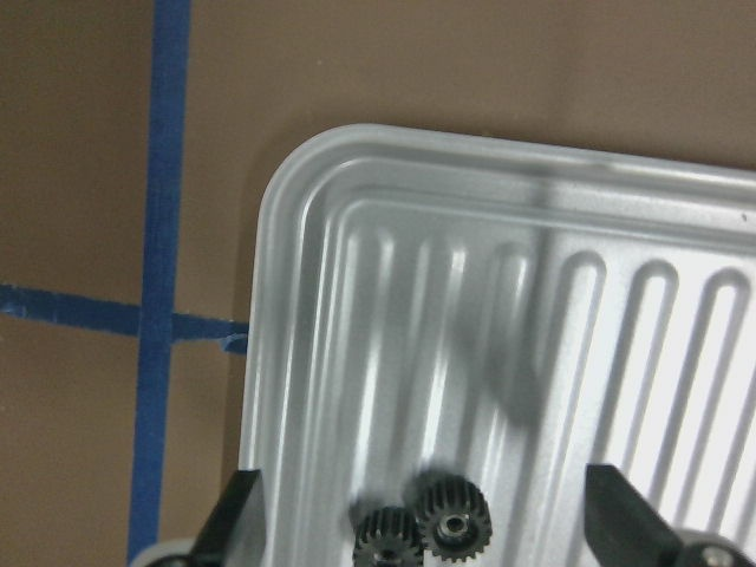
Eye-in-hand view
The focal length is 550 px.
Give the two-axis move, ignoring depth, that centers the gripper on the gear located at column 386, row 542. No need to be exact. Don't use digits.
Ten millimetres left and nineteen millimetres down

